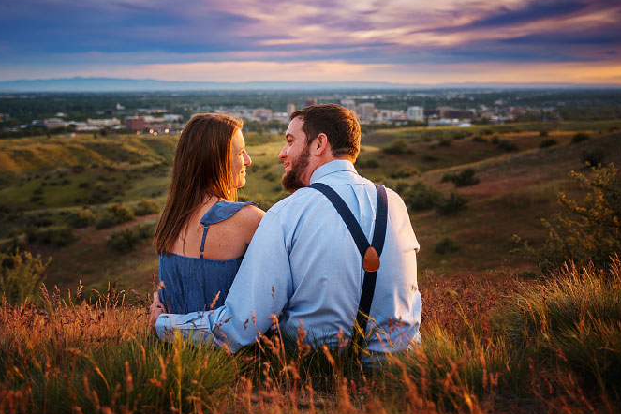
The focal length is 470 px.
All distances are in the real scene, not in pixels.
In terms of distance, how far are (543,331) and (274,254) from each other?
6.93 ft

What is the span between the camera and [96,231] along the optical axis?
98.2 ft

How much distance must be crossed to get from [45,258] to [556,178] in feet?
86.5

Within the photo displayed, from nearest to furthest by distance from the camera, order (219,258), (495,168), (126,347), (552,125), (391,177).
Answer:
(126,347) < (219,258) < (495,168) < (391,177) < (552,125)

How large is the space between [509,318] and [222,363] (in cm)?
273

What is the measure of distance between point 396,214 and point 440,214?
1803 cm

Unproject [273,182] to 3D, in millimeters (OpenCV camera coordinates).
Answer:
(-3344, -2165, 41736)

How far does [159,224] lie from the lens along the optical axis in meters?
3.73

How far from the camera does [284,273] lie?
312 cm

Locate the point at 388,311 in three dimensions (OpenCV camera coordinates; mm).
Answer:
(529, 719, 3286)

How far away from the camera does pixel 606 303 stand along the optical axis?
4.09m

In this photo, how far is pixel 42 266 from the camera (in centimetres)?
2110

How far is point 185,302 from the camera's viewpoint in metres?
3.67

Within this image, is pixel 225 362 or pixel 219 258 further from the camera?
pixel 219 258

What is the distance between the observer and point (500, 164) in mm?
30587

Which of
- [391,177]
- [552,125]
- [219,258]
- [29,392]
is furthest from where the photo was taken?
[552,125]

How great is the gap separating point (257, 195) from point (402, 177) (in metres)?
11.4

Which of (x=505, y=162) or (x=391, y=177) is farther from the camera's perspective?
(x=391, y=177)

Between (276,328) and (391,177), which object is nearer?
(276,328)

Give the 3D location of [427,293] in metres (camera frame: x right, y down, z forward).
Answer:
(1.42, 1.06, 5.90)

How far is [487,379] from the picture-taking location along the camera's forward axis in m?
2.89

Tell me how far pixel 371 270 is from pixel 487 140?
5226 centimetres

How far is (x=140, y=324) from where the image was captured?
3.92m
